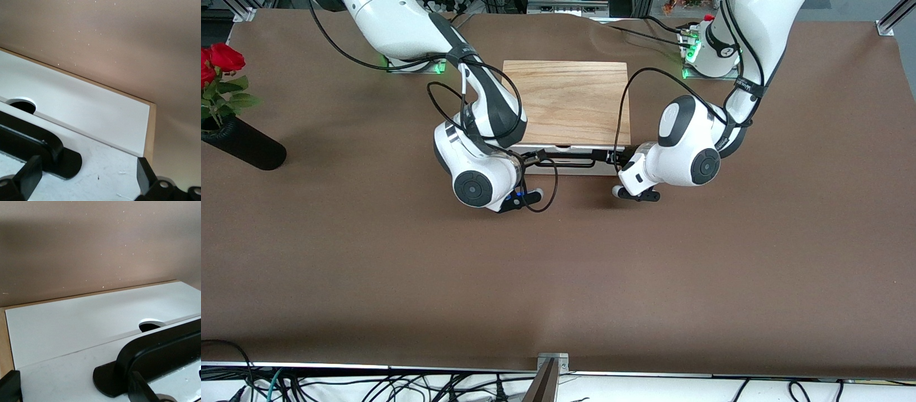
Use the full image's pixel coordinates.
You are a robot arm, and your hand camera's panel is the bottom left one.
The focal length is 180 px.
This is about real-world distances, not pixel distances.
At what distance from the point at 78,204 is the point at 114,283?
0.450ft

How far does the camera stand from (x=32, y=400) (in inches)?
5.70

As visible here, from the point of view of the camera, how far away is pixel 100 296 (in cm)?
29.3

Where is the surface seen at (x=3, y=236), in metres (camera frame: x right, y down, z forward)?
(-0.112, -0.076, 0.204)

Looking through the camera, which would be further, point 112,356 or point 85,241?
point 85,241

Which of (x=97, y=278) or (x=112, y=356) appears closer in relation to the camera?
(x=112, y=356)

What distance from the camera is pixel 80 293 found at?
29.6 cm

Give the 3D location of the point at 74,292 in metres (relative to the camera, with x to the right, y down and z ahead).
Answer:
(-0.042, -0.014, 0.289)

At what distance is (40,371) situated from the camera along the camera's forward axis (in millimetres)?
169

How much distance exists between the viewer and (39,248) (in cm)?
23.0

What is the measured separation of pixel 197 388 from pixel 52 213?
243 millimetres

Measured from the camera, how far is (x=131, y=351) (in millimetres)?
156

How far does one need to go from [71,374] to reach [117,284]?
0.19 meters

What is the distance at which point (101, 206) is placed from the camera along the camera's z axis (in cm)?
24.2

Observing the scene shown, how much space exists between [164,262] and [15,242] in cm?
25.7

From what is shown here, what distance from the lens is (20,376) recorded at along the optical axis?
147 mm

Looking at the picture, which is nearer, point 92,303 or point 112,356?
point 112,356
